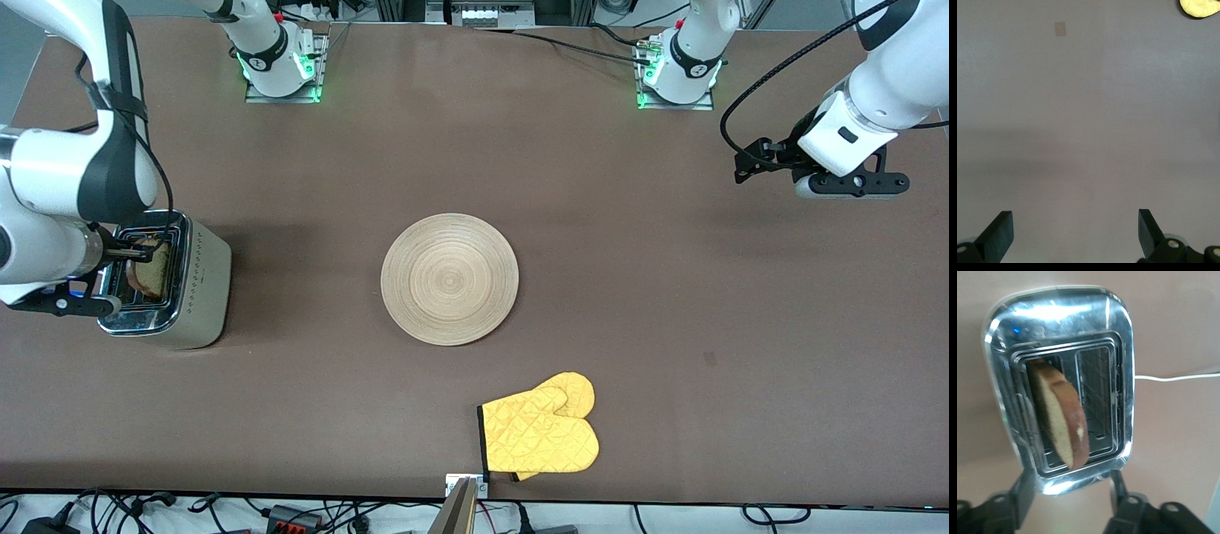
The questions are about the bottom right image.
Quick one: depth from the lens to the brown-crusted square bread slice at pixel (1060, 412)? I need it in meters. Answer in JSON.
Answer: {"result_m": 0.192}
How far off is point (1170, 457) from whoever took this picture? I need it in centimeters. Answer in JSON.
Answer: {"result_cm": 61.9}
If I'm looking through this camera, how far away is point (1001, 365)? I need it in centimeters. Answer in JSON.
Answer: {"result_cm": 19.8}
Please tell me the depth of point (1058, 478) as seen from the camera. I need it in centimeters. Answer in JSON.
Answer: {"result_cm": 27.2}
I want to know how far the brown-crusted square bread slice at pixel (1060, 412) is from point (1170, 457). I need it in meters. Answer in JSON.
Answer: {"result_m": 0.526}
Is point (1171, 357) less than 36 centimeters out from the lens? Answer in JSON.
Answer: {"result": false}
